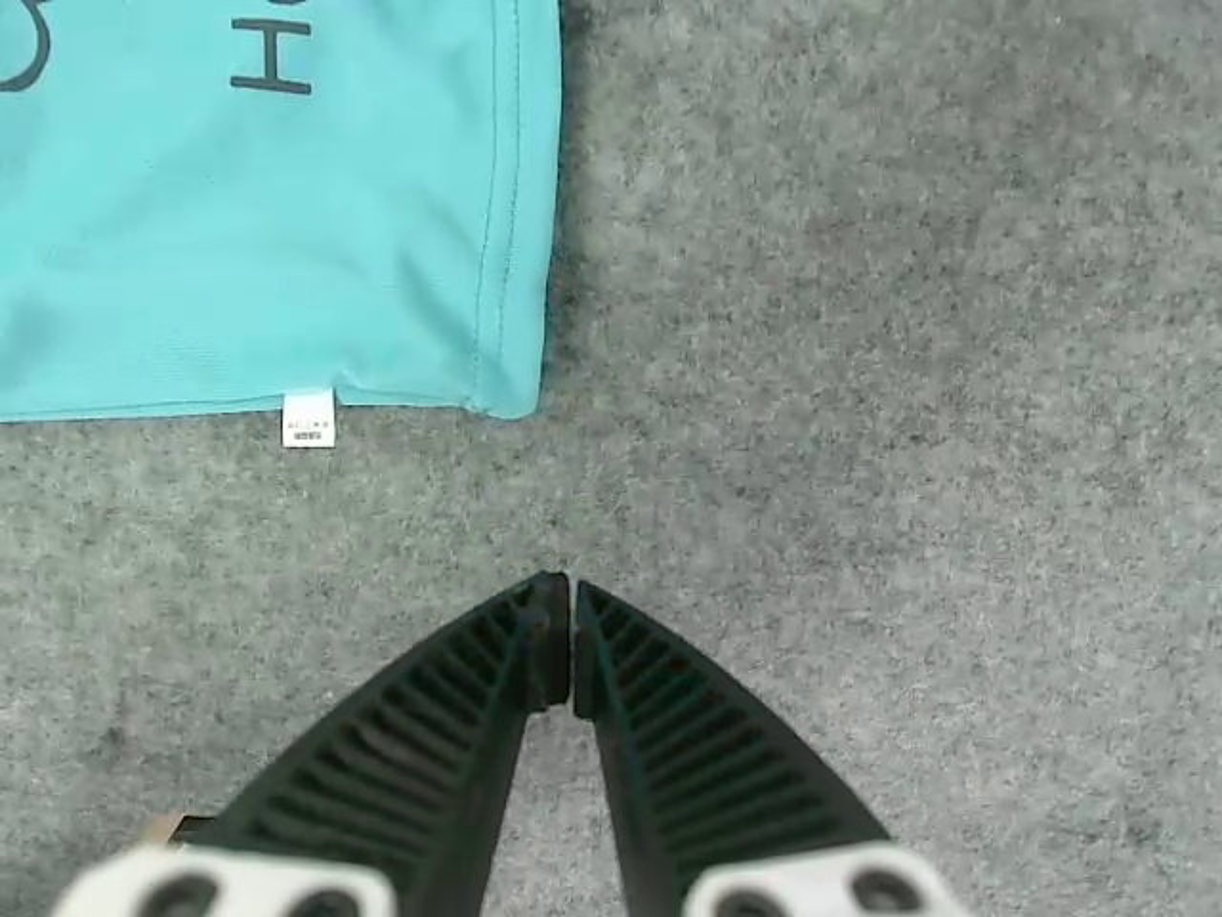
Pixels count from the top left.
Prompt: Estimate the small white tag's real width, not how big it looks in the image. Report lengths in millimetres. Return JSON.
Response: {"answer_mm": 15}

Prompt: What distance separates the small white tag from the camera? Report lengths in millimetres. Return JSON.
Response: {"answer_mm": 245}

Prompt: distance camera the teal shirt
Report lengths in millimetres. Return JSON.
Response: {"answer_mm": 229}

